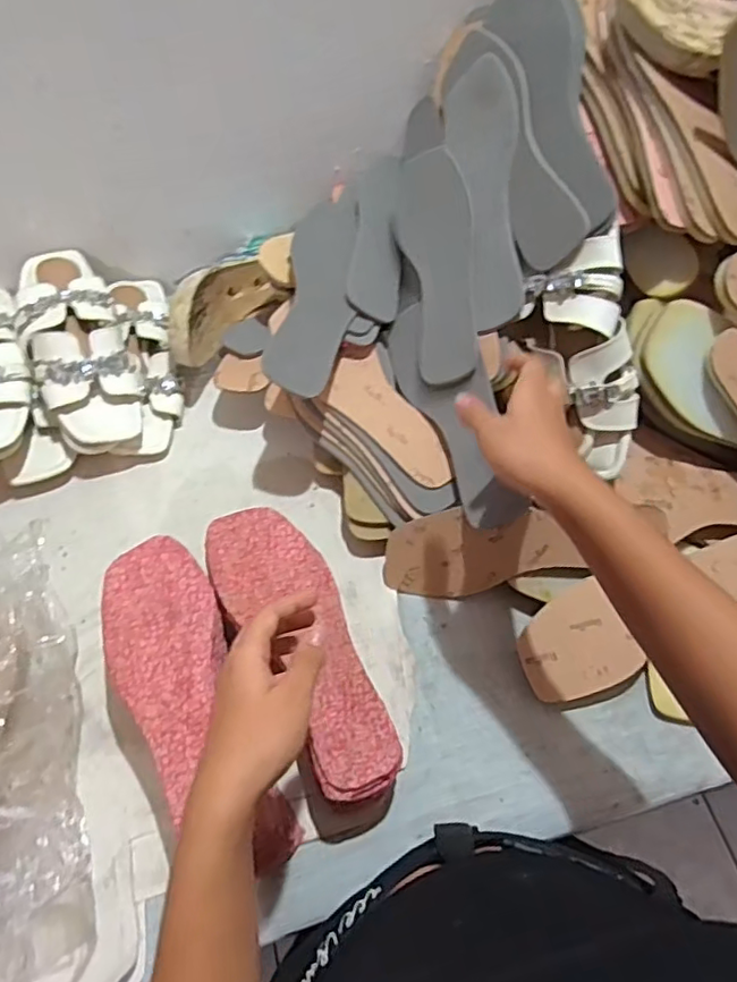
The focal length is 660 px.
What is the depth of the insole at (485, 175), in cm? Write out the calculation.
Endpoints: (478, 58), (500, 327)
Physical size ≈ 24.3 cm
Size in pixels = √((500 - 478)² + (327 - 58)²) = 270 px
Distance from the camera = focal length · physical size / size in pixels = 660 · 24.3 / 270 = 59.4 cm
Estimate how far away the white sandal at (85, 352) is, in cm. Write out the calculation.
Endpoints: (44, 254), (112, 451)
Physical size ≈ 21.5 cm
Size in pixels = √((112 - 44)² + (451 - 254)²) = 208 px
Distance from the camera = focal length · physical size / size in pixels = 660 · 21.5 / 208 = 68.2 cm
